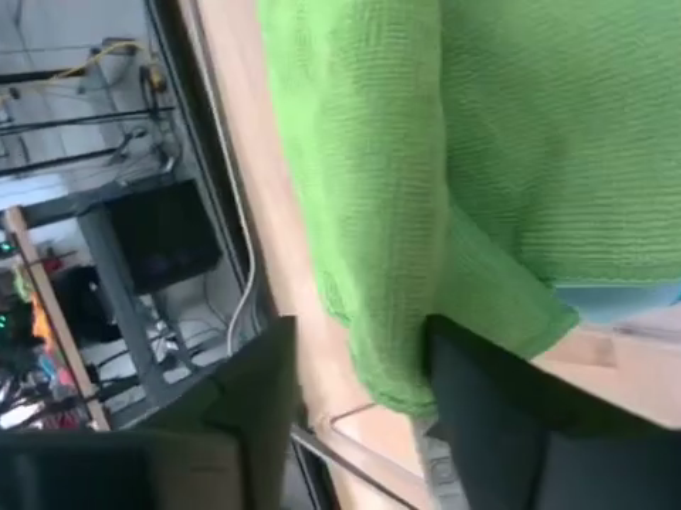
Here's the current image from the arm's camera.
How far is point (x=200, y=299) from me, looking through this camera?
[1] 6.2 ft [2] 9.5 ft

2

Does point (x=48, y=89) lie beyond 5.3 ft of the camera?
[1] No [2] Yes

2

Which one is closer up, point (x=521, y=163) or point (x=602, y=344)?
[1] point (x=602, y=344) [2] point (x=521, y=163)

2

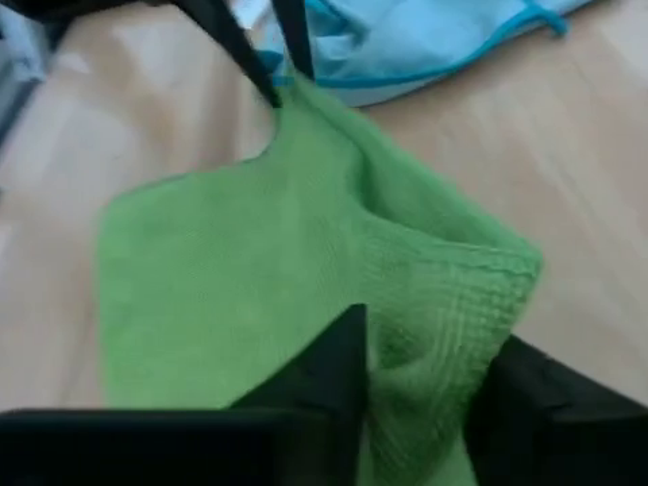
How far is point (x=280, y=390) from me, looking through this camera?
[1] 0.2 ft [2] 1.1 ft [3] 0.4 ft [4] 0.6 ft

1

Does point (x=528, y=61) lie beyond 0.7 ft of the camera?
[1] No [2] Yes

2

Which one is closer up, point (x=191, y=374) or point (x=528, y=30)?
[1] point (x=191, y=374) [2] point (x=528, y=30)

1

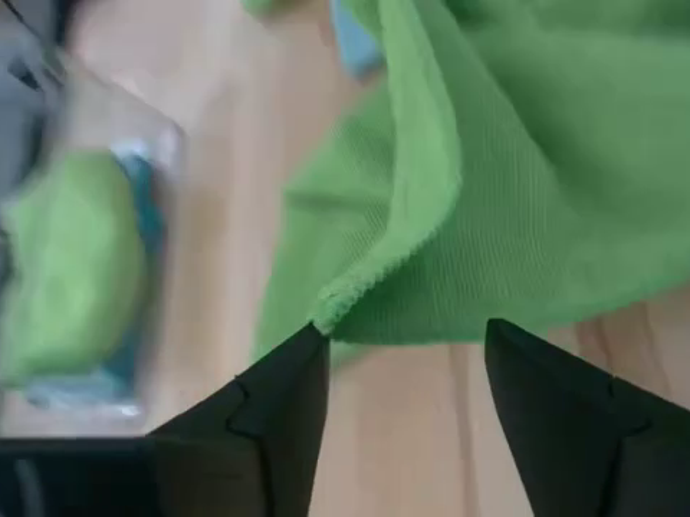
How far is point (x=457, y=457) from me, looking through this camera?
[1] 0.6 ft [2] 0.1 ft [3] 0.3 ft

1

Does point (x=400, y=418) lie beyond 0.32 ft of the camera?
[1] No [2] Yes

2

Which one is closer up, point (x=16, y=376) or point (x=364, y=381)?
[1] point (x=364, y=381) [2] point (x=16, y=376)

1

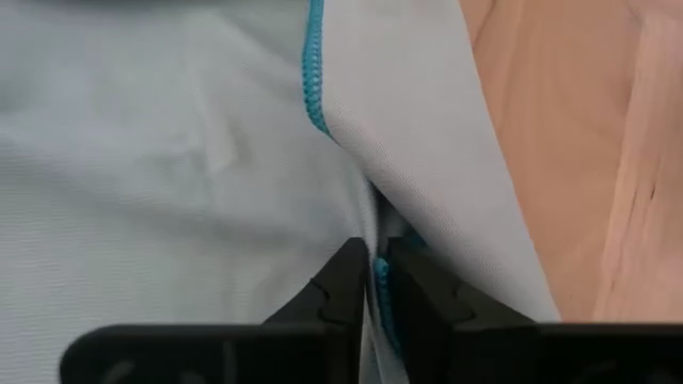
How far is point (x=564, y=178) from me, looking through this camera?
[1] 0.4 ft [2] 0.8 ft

1

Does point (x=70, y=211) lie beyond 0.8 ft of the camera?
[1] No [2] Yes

1

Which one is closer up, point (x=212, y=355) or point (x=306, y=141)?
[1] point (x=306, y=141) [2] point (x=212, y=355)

2

